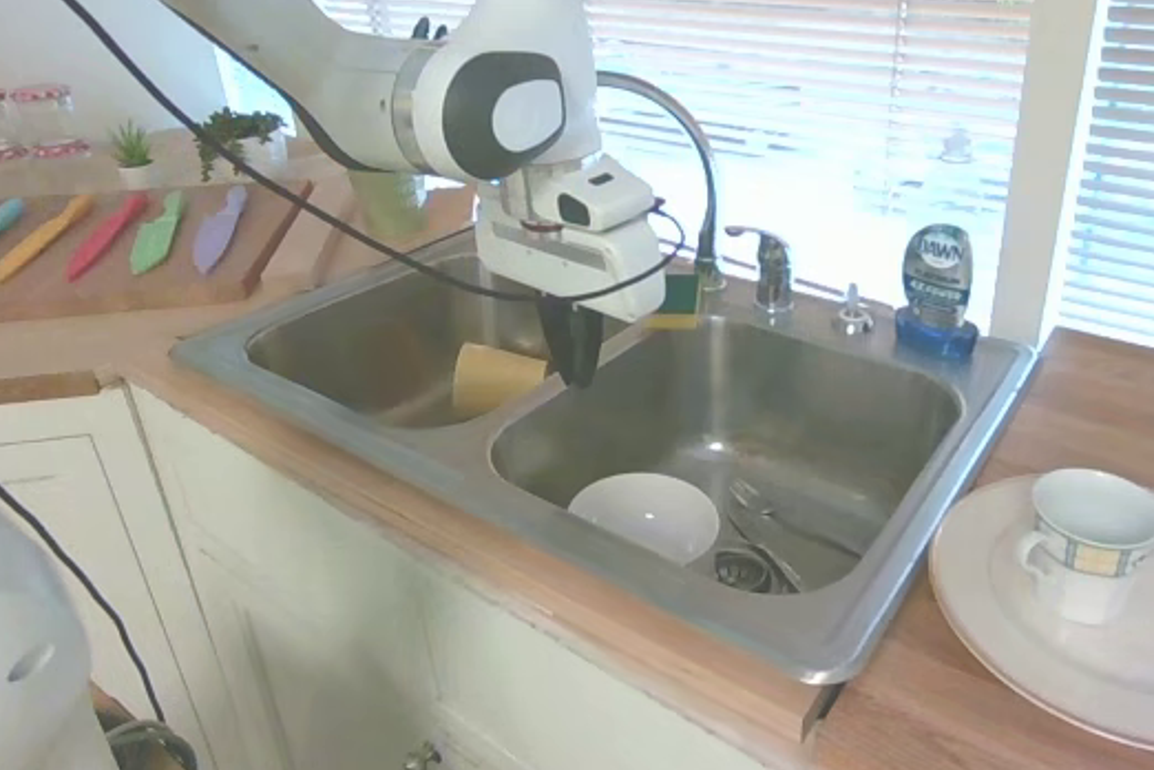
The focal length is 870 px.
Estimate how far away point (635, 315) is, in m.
0.682
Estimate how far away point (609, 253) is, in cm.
65.9
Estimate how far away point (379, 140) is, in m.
0.598
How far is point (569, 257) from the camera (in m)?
0.711
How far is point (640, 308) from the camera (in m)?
0.681
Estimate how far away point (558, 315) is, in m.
0.770
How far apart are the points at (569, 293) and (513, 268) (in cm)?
7.2
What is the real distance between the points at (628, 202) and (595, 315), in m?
0.126
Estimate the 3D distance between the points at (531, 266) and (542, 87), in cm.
19.4
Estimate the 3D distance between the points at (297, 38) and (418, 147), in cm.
10.4
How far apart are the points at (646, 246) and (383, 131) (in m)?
0.208
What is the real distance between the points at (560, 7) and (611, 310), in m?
0.231
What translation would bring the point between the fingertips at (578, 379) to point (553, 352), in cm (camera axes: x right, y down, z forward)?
-2.1, -2.5, -0.9
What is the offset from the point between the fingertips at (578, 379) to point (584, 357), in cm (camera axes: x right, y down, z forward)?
1.0, -2.3, -3.6
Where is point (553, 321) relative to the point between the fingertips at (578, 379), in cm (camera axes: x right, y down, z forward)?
-1.8, -5.3, -2.8
